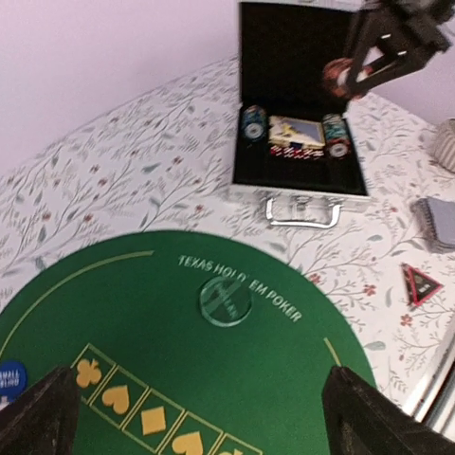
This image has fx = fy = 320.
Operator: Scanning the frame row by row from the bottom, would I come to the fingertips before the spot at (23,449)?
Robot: No.
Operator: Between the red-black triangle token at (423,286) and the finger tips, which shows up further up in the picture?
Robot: The red-black triangle token at (423,286).
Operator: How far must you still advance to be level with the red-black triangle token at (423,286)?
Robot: 0.213 metres.
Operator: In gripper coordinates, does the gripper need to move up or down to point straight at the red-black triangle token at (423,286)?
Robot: Down.
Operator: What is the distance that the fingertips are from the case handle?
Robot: 0.376 metres.
